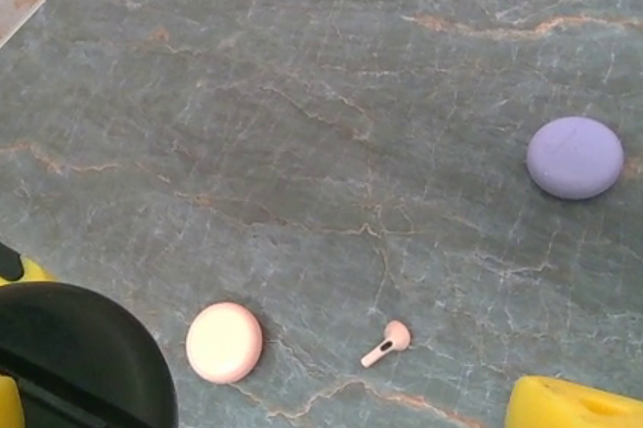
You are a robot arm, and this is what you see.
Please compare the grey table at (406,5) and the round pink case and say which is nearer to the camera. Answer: The round pink case.
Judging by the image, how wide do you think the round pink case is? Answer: 4.9 centimeters.
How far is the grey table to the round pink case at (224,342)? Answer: 27.7 centimeters.
